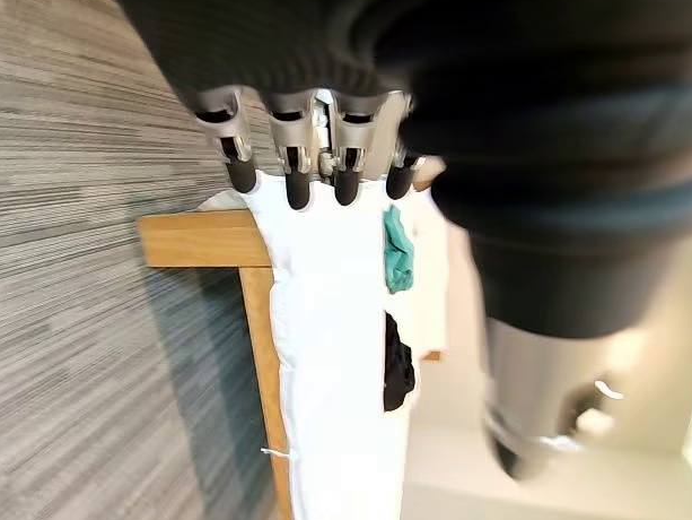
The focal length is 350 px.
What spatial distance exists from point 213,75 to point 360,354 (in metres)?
0.68

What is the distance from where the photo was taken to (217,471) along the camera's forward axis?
1.01 m

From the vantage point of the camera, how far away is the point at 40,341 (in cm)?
61.1

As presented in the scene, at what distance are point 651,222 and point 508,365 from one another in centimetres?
4.7

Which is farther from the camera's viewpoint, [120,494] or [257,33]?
[120,494]

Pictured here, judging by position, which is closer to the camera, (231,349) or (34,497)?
(34,497)

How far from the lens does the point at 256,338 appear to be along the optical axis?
761 millimetres

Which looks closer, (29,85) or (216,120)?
(216,120)

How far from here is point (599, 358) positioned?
0.266 ft

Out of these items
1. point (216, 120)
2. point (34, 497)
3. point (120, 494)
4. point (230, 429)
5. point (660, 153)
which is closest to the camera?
point (660, 153)

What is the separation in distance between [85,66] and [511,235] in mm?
873

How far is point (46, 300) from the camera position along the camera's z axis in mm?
622

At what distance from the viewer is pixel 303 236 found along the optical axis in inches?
25.18

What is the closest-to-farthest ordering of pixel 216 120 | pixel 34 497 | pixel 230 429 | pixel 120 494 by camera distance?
pixel 216 120 < pixel 34 497 < pixel 120 494 < pixel 230 429

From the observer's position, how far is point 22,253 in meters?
0.59

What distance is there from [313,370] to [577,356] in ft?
2.14

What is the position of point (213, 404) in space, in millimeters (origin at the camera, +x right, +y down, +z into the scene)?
(-376, 411, 996)

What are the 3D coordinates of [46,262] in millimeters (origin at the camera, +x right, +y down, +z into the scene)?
(-523, 6, 624)

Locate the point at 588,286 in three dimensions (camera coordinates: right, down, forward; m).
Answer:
(0.049, 0.005, 0.071)

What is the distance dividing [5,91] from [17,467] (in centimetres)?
61.0

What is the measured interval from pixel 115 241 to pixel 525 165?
84.2 cm

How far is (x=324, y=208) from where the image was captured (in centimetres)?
64.7

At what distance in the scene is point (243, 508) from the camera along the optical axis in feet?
3.64
